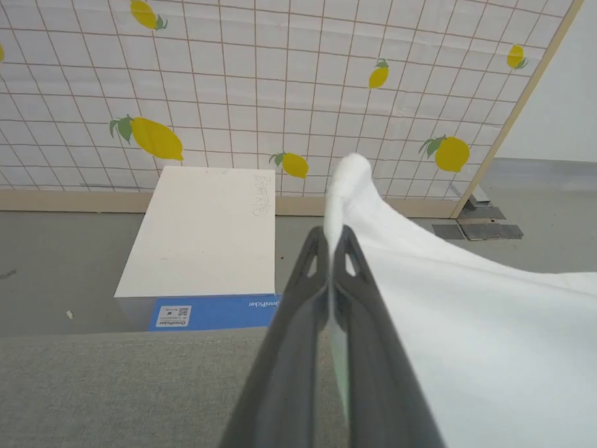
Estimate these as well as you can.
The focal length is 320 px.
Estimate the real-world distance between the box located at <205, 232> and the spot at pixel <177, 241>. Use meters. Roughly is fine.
About 0.05 meters.
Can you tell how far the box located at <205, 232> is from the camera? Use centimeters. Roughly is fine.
The depth is 55 centimeters.
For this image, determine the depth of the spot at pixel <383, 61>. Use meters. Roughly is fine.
Roughly 0.52 meters from the viewpoint.
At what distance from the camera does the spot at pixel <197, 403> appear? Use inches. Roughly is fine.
Somewhere near 8 inches.
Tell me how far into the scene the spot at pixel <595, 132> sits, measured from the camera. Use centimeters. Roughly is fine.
It's 87 centimeters away.
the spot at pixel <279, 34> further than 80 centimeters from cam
No.
